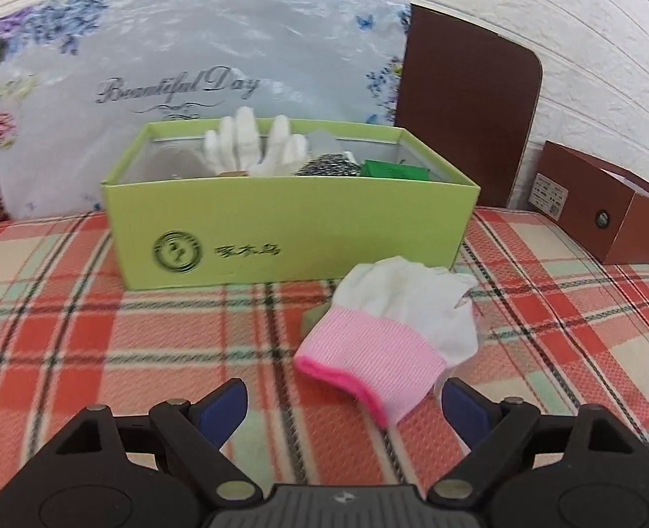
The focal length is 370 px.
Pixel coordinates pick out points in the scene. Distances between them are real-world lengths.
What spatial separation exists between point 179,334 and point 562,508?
0.753 ft

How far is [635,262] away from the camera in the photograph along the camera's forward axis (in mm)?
408

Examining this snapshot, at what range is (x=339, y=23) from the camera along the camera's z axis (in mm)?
326

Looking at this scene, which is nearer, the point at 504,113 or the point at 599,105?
the point at 504,113

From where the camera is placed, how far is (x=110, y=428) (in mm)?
76

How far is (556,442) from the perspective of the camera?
0.074 m

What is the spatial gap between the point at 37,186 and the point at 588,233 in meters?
0.697

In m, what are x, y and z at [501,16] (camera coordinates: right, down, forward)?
(0.223, -0.331, 0.361)

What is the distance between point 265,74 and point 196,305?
0.243 meters

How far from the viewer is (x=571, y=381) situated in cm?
22.7

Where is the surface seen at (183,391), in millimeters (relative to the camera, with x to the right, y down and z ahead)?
(-82, 72, 192)

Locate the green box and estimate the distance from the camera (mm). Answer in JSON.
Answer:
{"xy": [289, 234], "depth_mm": 260}

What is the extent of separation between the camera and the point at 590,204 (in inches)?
15.59

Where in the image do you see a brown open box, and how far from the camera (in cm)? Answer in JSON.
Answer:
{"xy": [612, 215], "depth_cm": 36.2}

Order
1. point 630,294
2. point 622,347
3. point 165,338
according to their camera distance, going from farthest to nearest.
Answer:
point 630,294
point 622,347
point 165,338

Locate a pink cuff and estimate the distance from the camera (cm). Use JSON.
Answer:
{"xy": [389, 327], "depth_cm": 21.0}

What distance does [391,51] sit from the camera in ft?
1.162

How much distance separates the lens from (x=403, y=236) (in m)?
0.283

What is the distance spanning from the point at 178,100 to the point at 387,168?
224mm

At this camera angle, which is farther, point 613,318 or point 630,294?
point 630,294
